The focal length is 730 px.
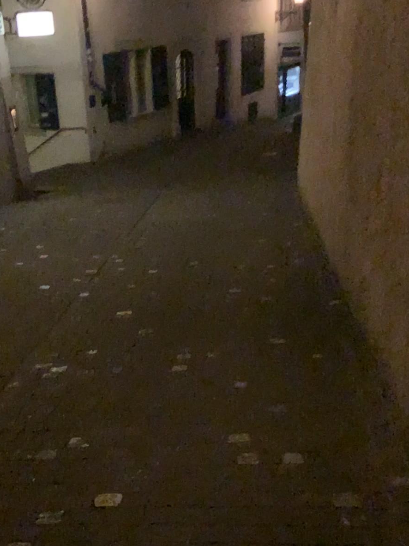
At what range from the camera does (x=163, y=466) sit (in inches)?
118

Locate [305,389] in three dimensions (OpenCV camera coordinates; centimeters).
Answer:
(51, 59, 370)

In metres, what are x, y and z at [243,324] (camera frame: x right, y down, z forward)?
(0.25, 0.34, 4.84)

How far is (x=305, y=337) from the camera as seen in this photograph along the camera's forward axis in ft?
14.7

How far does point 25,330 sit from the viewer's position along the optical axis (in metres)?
4.91

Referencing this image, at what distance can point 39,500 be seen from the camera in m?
2.74

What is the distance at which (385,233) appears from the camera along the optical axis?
11.7ft

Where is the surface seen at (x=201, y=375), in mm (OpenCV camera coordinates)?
(-16, 564, 3989)

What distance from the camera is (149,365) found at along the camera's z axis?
4199 mm

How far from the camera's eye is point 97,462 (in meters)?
3.05

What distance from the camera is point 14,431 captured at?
3.41m

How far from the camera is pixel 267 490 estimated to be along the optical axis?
275 centimetres
